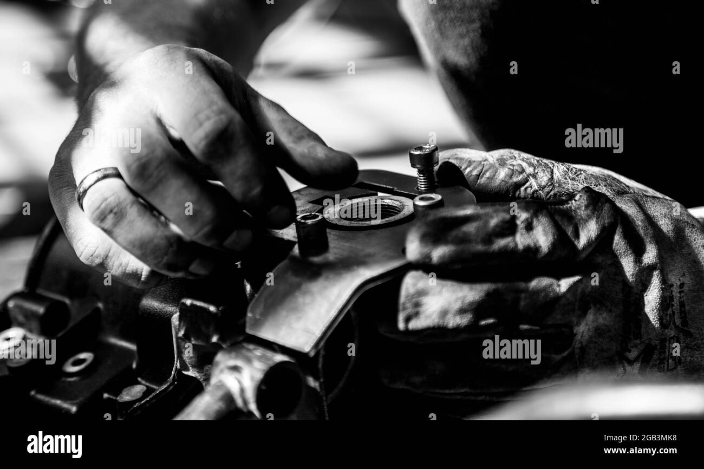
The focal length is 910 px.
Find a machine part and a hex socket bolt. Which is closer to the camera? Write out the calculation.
Machine part: at (337, 267), depth ≈ 34.1 cm
Hex socket bolt: at (424, 165), depth ≈ 40.1 cm
Depths: 34.1 < 40.1
Answer: machine part
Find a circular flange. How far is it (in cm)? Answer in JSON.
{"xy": [369, 211], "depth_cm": 38.9}
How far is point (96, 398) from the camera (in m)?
0.405
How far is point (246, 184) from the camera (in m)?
0.352
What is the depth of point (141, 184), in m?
0.347
